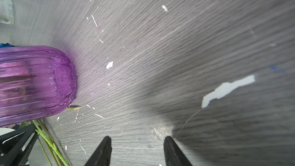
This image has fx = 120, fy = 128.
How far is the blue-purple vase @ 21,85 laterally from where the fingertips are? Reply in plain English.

Close to 14.9 centimetres to the left.

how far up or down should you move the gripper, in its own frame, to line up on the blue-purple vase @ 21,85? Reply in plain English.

0.9 centimetres up.

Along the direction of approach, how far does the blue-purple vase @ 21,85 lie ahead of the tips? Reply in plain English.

Estimated 6.7 centimetres.

